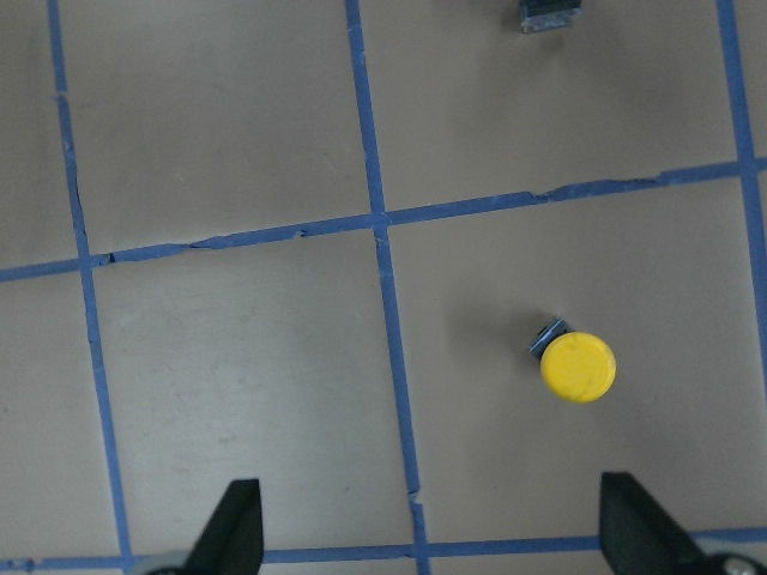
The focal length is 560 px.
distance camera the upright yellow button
roughly 0.305 meters

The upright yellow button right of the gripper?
yes

